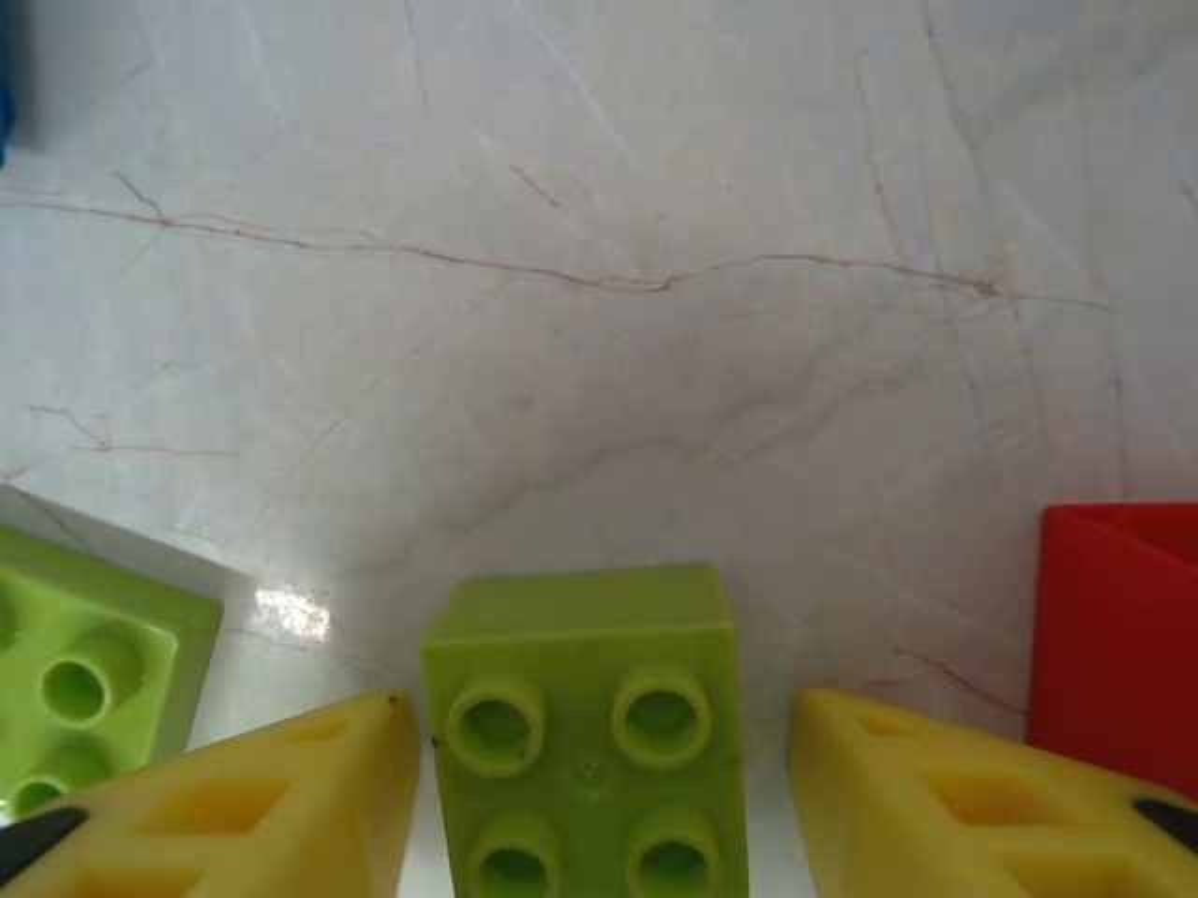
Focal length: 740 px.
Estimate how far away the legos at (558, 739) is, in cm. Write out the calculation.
Real span ≈ 3.2 cm
Opposite edges: (433, 746), (742, 729)
Span in pixels = √((742 - 433)² + (746 - 729)²) = 309 px
Depth = focal length × real span / span in pixels = 740 × 3.2 / 309 = 7.7 cm
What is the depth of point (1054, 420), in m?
0.085
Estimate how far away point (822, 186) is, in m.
0.082
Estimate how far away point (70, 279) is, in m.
0.088
